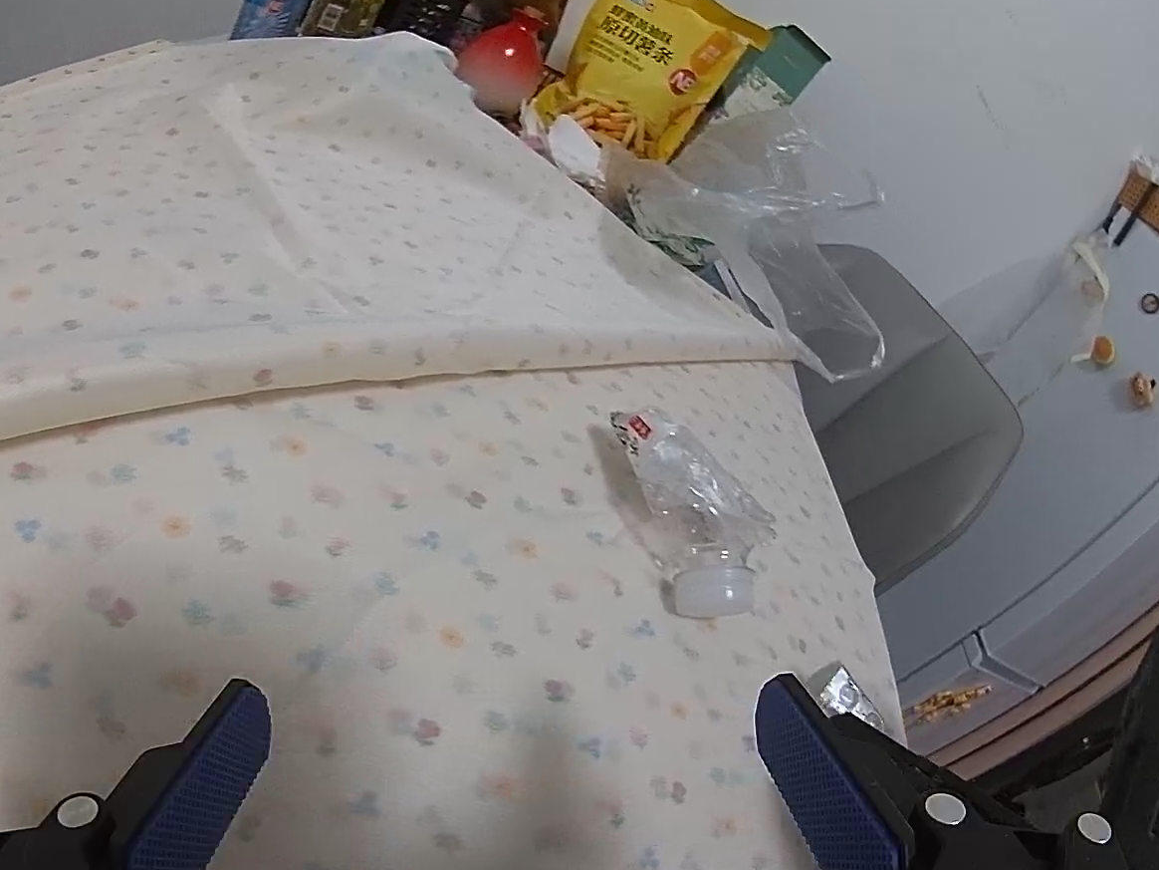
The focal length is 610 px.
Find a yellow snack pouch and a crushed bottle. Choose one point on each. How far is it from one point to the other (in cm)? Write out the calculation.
Yellow snack pouch: at (656, 46), depth ≈ 56.4 cm
Crushed bottle: at (706, 532), depth ≈ 23.8 cm
Difference in the image plane ≈ 57.5 cm
Depth difference = 56.4 - 23.8 = 32.6 cm
Straight-line distance = √(difference in the image plane² + depth difference²) = √(57.5² + 32.6²) = 66.1 cm
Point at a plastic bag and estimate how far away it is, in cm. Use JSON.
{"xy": [745, 194], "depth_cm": 35.7}
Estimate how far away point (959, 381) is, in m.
0.627
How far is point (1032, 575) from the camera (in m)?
0.790
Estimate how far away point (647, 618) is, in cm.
23.0
